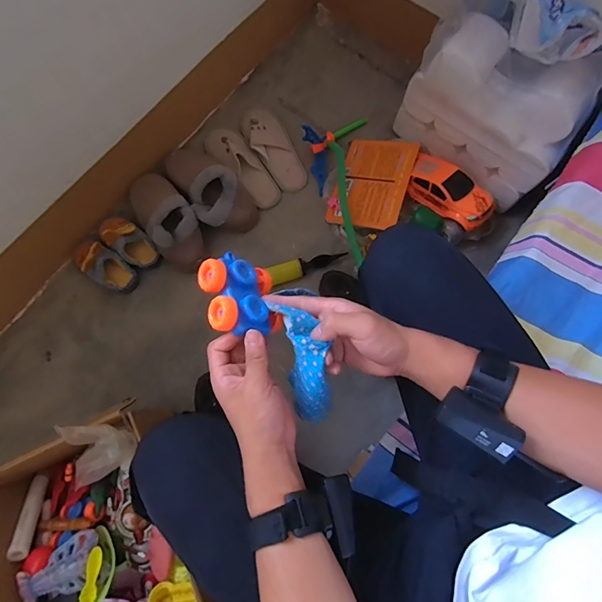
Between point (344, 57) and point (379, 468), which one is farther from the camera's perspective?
point (344, 57)

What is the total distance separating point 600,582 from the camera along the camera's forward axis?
27.4 centimetres

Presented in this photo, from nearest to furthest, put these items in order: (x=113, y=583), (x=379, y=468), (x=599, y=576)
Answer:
(x=599, y=576), (x=379, y=468), (x=113, y=583)

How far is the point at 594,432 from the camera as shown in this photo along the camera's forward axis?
0.324 metres

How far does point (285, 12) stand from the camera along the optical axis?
1.082 metres

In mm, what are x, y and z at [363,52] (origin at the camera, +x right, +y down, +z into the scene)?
(179, -713, 1117)

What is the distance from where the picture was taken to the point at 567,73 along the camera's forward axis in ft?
2.418

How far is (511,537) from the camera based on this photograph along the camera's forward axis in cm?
34.7

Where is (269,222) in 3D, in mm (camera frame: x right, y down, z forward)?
(-78, -198, 981)

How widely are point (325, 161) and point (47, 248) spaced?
82.3 centimetres

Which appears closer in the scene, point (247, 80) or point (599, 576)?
point (599, 576)

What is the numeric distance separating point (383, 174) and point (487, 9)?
374 millimetres

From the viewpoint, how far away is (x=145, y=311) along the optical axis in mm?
925

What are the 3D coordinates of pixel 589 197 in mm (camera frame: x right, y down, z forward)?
(475, -171, 644)

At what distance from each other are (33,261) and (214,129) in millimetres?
634

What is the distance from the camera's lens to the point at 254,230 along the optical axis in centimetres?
96.7

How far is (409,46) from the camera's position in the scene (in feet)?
3.521

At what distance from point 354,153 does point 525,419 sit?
0.834m

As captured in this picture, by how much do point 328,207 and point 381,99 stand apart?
35.8cm

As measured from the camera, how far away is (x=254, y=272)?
0.437 meters

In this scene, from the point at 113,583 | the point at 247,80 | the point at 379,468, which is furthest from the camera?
the point at 247,80

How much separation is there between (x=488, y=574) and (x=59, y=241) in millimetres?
1235

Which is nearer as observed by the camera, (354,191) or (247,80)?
(354,191)
